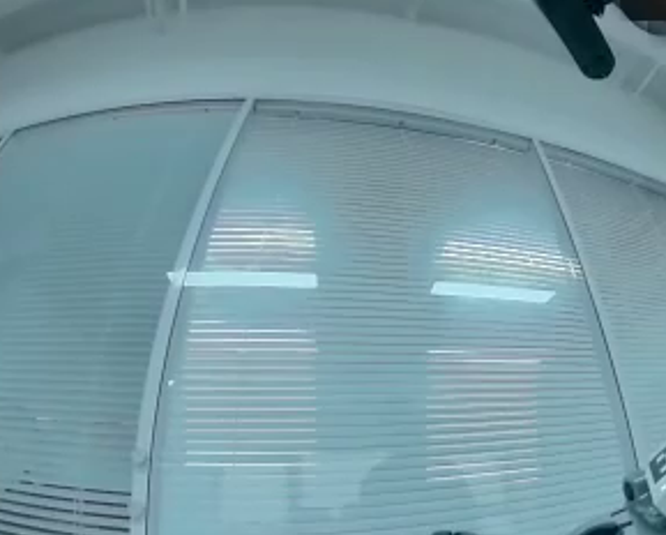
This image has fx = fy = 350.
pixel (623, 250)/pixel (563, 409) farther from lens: pixel (623, 250)
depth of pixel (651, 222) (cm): 99.5
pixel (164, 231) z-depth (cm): 92.5
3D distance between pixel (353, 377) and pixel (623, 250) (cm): 97.5
